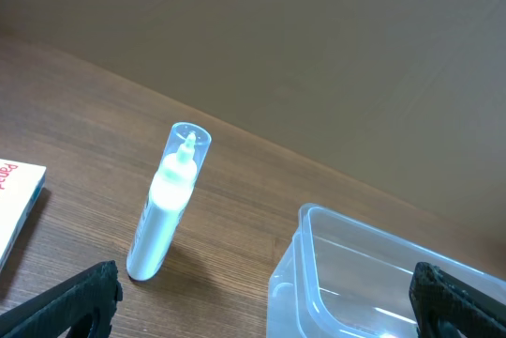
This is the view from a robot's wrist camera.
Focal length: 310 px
If a rail moved the gripper sideways until it reached the bottle near x=187, y=145, would it carry the gripper right or left in the camera image?
Answer: left
To tow the container near x=342, y=276 further from the centre of the photo, which side of it should the rope be tied to, right or left?
Answer: right
